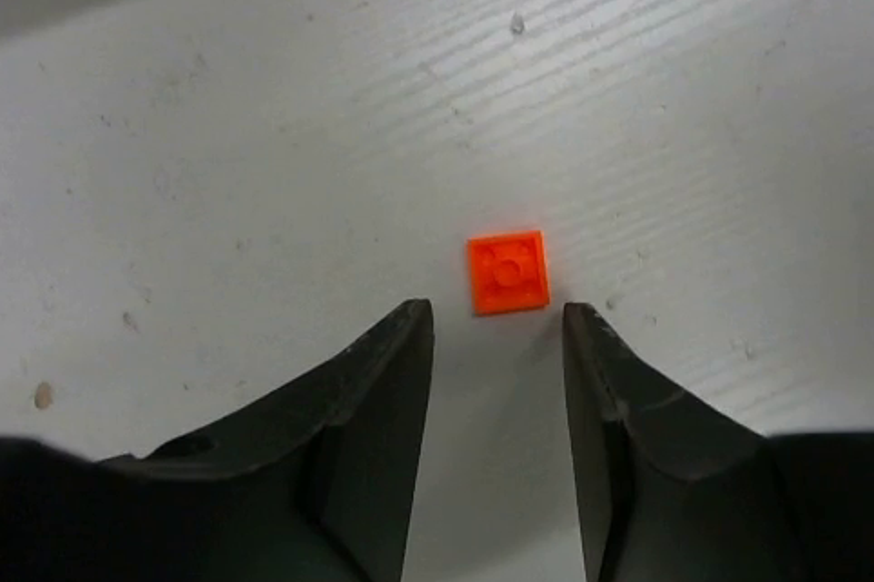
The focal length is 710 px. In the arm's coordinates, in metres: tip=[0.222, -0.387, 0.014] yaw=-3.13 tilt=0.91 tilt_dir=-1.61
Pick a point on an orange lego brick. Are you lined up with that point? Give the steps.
Orange lego brick: at (506, 265)
Going straight down, the gripper lands at: (505, 315)
Error right in the picture ≈ 0.001 m
Error up in the picture ≈ 0.011 m
Picture right, in the arm's axes = (cos(yaw), sin(yaw)) = (cos(-3.13), sin(-3.13)) = (-1.000, -0.012)
Picture up, in the arm's axes = (-sin(yaw), cos(yaw)) = (0.012, -1.000)
Move = error right × picture right + error up × picture up = 0.001 × (-1.000, -0.012) + 0.011 × (0.012, -1.000) = (-0.001, -0.011) m
Target = tip + move = (0.222, -0.387) + (-0.001, -0.011) = (0.221, -0.398) m
Length of the move = √((-0.001)² + (-0.011)²) = 0.011 m
Lined up (within 0.02 m)? 0.011 < 0.02, so yes
